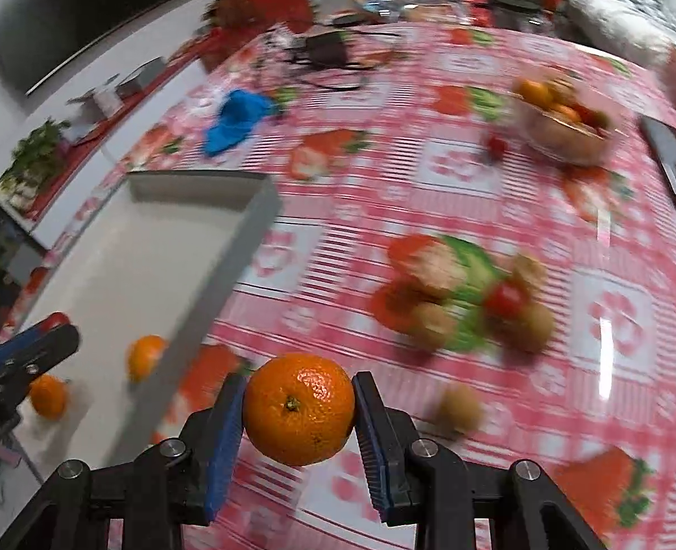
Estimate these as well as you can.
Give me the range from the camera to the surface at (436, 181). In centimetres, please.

26.4 cm from the camera.

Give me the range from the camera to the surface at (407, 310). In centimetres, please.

20.6 cm from the camera.

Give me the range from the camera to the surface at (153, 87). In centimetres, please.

153.3 cm from the camera.

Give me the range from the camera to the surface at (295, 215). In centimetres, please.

27.4 cm from the camera.

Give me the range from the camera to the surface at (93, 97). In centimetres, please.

127.5 cm from the camera.

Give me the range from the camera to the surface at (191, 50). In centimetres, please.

180.3 cm from the camera.

